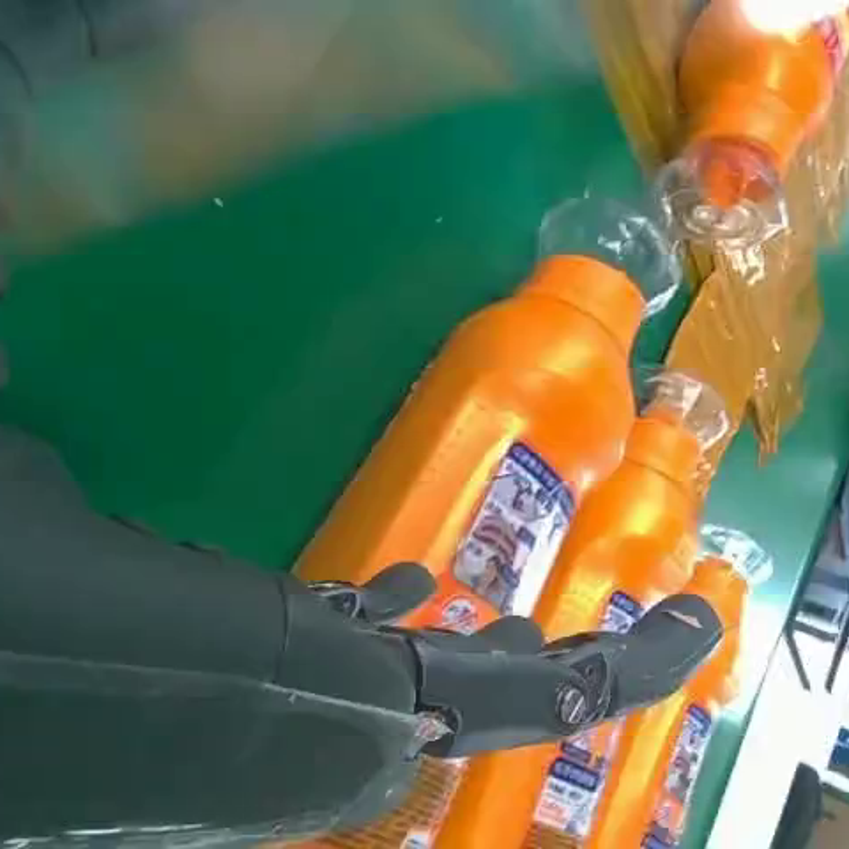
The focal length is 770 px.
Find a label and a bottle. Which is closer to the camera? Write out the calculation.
Label: at (508, 549), depth ≈ 24.7 cm
Bottle: at (618, 573), depth ≈ 33.8 cm
Comparison: 24.7 < 33.8
Closer to the camera: label
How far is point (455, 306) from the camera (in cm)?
30.8
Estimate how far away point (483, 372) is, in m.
0.258
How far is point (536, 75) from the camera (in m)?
0.321
